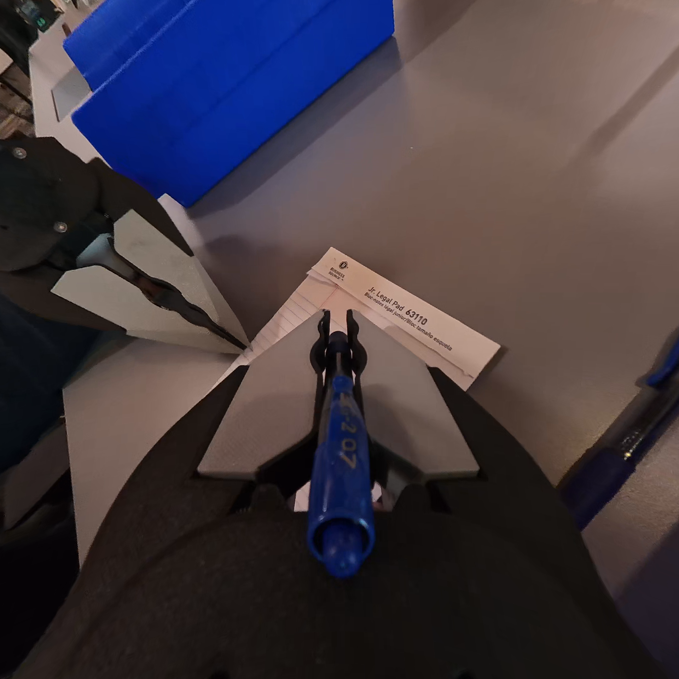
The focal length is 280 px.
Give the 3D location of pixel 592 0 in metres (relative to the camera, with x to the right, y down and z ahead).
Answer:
(0.180, -0.240, 0.202)

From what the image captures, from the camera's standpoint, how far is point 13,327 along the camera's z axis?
0.756 feet

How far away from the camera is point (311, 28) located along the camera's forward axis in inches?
9.24

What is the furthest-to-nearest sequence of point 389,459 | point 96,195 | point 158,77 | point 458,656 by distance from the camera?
point 158,77, point 96,195, point 389,459, point 458,656

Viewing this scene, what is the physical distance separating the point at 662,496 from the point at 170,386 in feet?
0.911

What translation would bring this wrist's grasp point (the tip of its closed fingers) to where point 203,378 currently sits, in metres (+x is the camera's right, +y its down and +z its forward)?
(-0.100, 0.043, 0.058)

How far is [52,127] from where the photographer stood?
58.2 cm

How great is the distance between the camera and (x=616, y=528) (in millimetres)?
110

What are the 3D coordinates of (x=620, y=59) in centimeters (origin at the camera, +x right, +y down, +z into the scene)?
(17.6, -17.5, 17.9)

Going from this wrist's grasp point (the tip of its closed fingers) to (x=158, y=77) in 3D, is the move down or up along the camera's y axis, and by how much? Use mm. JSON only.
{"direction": "up", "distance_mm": 176}

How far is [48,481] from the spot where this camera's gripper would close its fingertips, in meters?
0.598

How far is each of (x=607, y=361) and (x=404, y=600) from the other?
14.5 centimetres

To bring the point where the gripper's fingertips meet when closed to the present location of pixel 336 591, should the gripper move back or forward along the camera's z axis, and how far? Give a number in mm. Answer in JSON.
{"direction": "back", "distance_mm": 109}

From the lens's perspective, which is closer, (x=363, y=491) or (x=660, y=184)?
(x=363, y=491)

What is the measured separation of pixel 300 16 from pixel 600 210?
0.861ft

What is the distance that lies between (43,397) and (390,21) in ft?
1.567

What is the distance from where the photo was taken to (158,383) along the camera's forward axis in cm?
22.5

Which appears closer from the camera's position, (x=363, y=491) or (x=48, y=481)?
(x=363, y=491)

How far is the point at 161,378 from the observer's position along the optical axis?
0.226 metres

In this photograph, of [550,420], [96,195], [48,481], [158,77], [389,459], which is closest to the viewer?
[389,459]

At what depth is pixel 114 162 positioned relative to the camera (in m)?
0.232

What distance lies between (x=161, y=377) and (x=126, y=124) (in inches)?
7.72

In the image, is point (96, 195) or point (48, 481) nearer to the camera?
point (96, 195)

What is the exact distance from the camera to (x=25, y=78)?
3728 mm

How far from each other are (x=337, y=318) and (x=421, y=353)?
0.192 feet

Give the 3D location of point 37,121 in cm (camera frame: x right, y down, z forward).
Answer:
(-68.1, -49.3, 64.2)

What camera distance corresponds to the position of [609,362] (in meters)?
0.129
